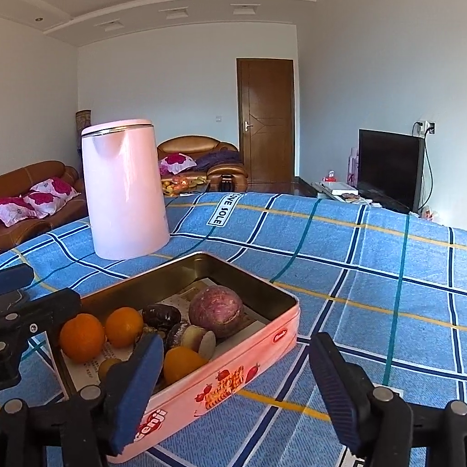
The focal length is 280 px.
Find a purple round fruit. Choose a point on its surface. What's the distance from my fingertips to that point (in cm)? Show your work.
Where the fingertips would meet: pixel (236, 341), depth ≈ 12.9 cm
Purple round fruit: pixel (217, 308), depth ≈ 23.9 cm
Ahead = object depth - fingertip depth = 23.9 - 12.9 = 11.0 cm
Right of the fingertips ≈ -1.6 cm
Down from the fingertips ≈ 0.2 cm
Total distance = sqrt(ahead^2 + right^2 + down^2) = sqrt(11.0^2 + (-1.6)^2 + 0.2^2) = 11.1 cm
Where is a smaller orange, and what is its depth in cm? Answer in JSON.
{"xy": [125, 323], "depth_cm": 24.0}
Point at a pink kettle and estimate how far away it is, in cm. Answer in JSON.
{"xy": [125, 196], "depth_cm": 39.4}
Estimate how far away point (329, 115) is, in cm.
278.9
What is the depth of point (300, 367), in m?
0.23
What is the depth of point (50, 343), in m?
0.20
